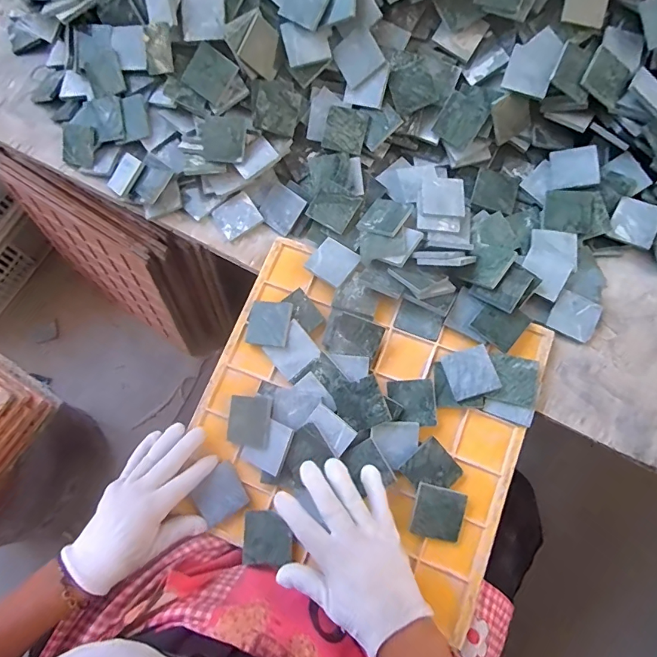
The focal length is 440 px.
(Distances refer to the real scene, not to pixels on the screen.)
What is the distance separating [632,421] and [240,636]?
42.4 cm

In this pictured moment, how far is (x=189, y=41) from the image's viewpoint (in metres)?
0.518

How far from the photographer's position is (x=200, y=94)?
0.537m

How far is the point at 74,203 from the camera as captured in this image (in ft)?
2.440

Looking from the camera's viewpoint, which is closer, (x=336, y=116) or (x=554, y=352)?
(x=554, y=352)

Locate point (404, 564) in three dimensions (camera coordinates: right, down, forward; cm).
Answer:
(6.3, 19.8, 37.0)

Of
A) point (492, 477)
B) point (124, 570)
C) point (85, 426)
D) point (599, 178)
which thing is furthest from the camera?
point (85, 426)

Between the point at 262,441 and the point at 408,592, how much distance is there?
19.0 cm

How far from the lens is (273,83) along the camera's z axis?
531 millimetres

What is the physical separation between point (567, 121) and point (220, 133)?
41.3cm

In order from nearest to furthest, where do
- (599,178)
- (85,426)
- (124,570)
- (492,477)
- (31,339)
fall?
1. (124,570)
2. (492,477)
3. (599,178)
4. (85,426)
5. (31,339)

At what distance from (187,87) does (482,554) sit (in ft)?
2.009

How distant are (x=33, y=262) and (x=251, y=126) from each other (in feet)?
2.794

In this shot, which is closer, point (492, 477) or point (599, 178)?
point (492, 477)

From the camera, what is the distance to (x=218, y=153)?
0.541 m

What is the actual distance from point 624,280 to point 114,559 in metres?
0.605

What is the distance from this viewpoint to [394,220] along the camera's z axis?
504 millimetres

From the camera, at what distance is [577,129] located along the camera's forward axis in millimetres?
515

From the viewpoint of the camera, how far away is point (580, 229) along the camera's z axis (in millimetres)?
500

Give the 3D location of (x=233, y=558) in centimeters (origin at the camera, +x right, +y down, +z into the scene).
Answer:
(-9.6, 23.1, 44.5)

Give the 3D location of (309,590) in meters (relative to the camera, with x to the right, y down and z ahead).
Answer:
(-0.016, 0.222, 0.374)

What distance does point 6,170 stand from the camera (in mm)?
779

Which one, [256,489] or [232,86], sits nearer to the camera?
[256,489]
